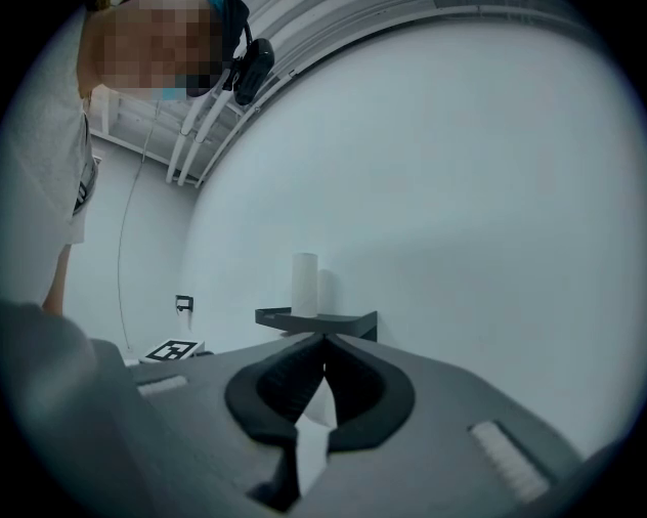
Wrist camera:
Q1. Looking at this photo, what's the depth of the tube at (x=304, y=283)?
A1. About 24.3 cm from the camera.

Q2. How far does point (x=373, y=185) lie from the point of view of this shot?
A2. Roughly 25.8 cm from the viewpoint.

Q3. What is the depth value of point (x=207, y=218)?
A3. Looks like 96.4 cm.

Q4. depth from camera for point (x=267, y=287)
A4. Its depth is about 37.6 cm.

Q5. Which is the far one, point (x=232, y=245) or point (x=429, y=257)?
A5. Farther: point (x=232, y=245)

